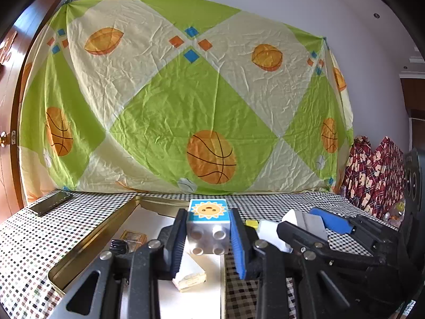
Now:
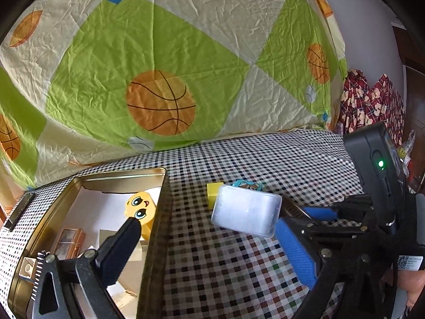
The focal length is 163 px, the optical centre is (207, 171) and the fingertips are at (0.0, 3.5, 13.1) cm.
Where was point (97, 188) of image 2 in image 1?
[153, 209]
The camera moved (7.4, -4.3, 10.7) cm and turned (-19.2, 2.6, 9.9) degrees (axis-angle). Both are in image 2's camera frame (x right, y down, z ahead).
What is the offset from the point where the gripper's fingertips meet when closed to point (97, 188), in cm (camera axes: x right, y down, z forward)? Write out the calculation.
Same point in image 1: (153, 209)
Lens distortion: too large to triangulate
Estimated depth ≈ 25.4 cm
Right of the camera ≈ -20.7 cm
Down from the camera ≈ 3.1 cm
Offset = (right, down, depth) − fingertips = (-20.7, 3.1, 25.4) − (0.0, 3.5, 13.1) = (-20.7, -0.4, 12.3) cm
Between the fingers? no
